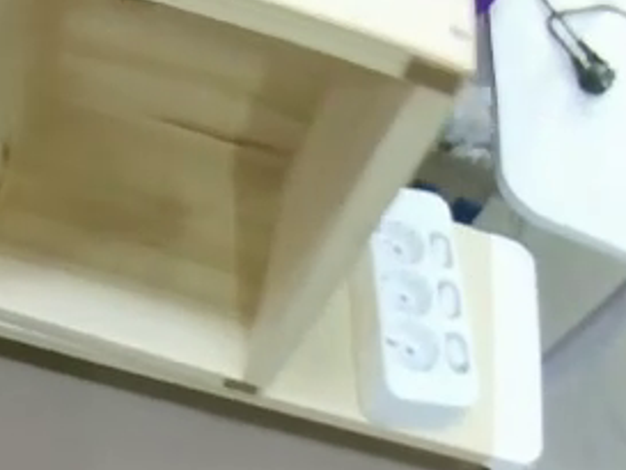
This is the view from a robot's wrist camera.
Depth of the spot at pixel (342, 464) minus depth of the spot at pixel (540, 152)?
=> around -308 mm
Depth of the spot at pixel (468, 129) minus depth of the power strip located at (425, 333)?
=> around 1262 mm
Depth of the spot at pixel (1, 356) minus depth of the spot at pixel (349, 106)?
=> around 86 mm
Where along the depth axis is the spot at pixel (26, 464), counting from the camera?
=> around 491 mm
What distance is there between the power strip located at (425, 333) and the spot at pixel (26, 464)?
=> around 274 mm
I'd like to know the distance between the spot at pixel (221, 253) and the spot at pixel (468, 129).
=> around 1345 mm
